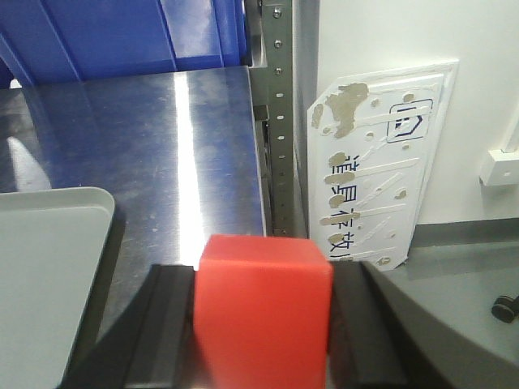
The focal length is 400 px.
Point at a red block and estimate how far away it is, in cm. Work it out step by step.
Location: (263, 288)
Endpoints: (195, 310), (328, 315)
Size in pixels = √((328 − 195)² + (315 − 310)²) = 133 px
True size ≈ 3.0 cm
Distance = focal length × true size / size in pixels = 400 × 3.0 / 133 = 9.0 cm
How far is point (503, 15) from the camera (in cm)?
74.4
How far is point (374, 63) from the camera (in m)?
0.79
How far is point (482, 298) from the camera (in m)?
1.09
